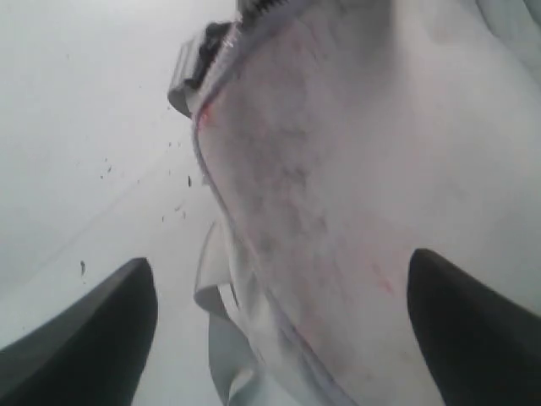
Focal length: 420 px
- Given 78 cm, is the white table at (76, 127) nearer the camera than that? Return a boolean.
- true
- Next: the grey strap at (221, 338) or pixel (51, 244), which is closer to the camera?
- the grey strap at (221, 338)
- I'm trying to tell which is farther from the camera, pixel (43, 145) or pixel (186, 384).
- pixel (43, 145)
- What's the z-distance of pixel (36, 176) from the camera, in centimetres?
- around 37.4 cm
